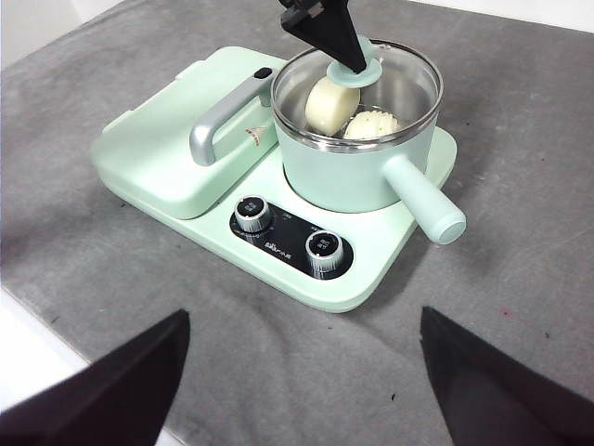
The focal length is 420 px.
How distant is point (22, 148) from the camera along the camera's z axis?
0.623m

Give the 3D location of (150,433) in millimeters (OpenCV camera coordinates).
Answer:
(-36, 50, 99)

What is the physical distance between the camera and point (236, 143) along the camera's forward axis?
0.441 m

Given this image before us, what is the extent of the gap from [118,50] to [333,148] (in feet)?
2.051

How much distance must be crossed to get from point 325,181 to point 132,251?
0.809 ft

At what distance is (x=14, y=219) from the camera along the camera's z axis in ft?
1.742

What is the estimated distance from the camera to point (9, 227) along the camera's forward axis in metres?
0.525

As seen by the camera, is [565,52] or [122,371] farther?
[565,52]

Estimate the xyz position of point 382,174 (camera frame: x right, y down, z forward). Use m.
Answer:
(0.069, -0.042, 0.367)

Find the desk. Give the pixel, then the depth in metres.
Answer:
[520, 308], 0.389 metres

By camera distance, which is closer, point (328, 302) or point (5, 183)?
point (328, 302)

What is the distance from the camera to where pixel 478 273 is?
1.364 ft

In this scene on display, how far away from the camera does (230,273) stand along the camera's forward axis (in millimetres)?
446

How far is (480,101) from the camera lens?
0.577m

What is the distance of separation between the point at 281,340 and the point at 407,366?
116mm

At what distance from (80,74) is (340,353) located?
0.675 m

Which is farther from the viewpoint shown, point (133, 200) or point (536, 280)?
point (133, 200)

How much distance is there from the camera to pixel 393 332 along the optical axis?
15.27 inches
